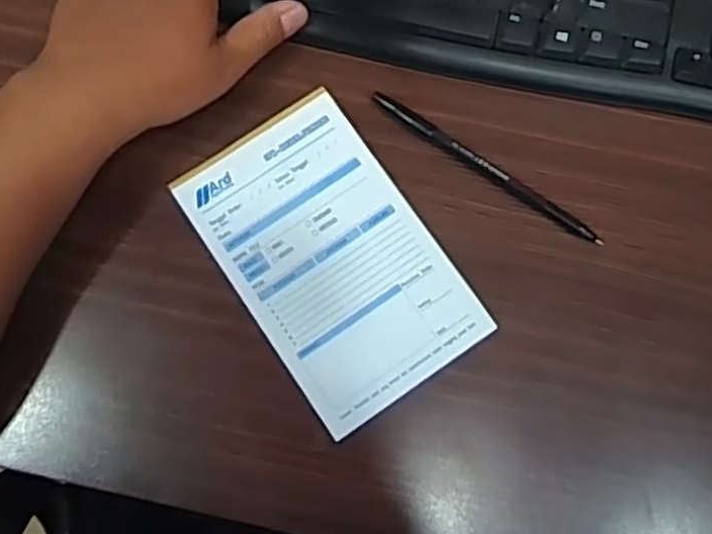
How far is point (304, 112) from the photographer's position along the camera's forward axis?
401mm

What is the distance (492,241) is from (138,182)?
20.4cm

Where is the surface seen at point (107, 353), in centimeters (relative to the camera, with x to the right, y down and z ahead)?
(-13.9, 4.8, 38.7)

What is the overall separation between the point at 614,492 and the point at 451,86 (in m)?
0.243

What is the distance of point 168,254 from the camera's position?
396mm

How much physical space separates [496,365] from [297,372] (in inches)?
4.36

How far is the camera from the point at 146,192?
396 millimetres

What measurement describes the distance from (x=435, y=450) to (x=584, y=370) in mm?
95

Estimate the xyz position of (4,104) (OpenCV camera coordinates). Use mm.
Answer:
(-169, -78, 332)

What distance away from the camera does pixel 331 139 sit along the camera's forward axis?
40.0 cm

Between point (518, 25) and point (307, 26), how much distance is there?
0.120 metres

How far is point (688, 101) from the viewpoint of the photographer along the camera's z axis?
0.401 meters

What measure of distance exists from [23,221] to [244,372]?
0.139m

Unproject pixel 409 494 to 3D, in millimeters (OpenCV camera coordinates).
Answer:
(28, 122, 378)

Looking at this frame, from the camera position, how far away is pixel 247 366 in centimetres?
39.1

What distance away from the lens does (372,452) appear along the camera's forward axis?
38.1 centimetres

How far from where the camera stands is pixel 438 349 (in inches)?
15.02

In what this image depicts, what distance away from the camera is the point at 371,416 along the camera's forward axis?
0.373m
